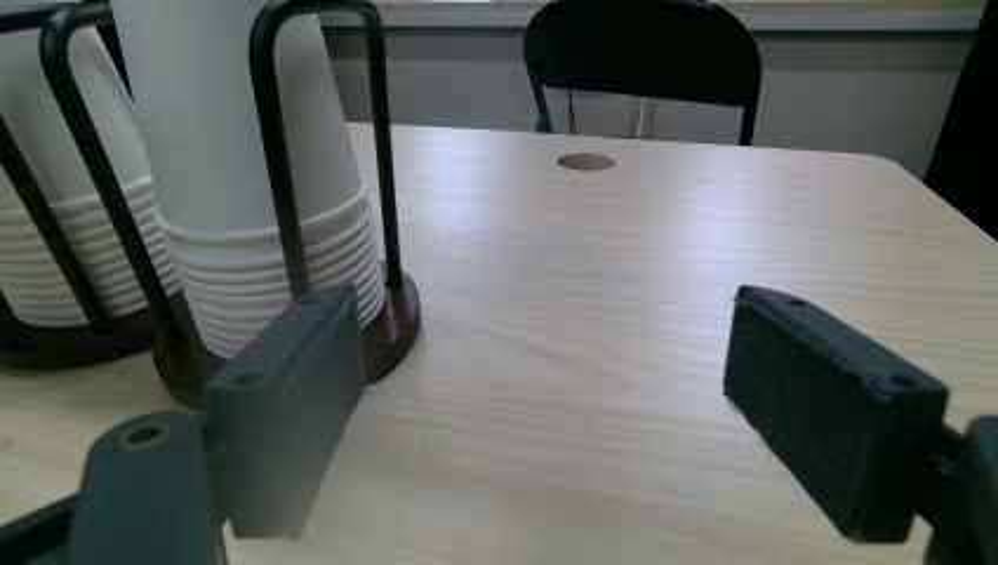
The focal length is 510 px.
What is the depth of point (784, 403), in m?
0.073
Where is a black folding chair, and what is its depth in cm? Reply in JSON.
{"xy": [641, 55], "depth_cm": 88.7}
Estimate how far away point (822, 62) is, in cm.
129.8
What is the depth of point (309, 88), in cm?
16.4
